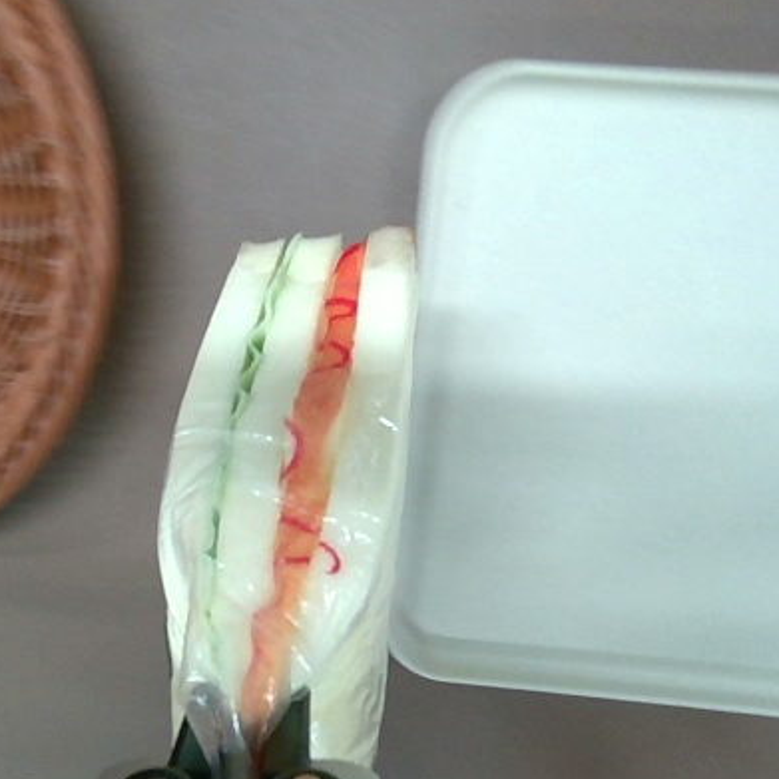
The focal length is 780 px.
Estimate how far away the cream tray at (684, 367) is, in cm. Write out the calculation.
Physical span: about 27.0 cm
Opposite edges: (666, 704), (699, 73)
Apparent span = sqrt((699 - 666)^2 + (704 - 73)^2) = 632 px
Depth = focal length * physical span / apparent span = 780 * 27.0 / 632 = 33.3 cm
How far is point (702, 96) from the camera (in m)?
0.291
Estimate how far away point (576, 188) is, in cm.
30.5
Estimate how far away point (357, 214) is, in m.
0.318
